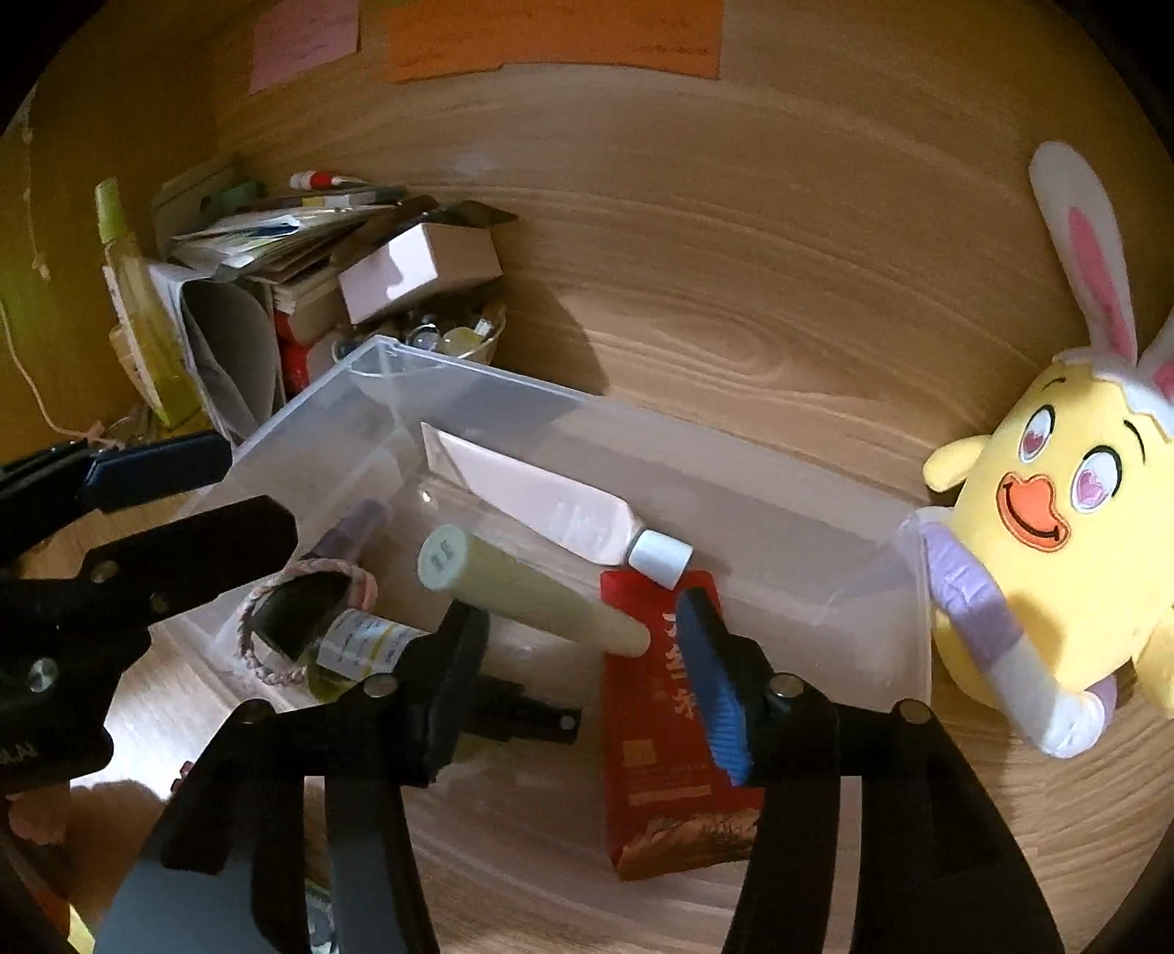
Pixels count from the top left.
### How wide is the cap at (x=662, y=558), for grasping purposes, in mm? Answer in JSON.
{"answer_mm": 24}

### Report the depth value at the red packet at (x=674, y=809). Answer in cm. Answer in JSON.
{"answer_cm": 11.3}

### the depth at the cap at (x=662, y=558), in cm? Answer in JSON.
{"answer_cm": 18.8}

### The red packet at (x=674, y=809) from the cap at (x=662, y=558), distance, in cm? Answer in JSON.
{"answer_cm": 10.3}

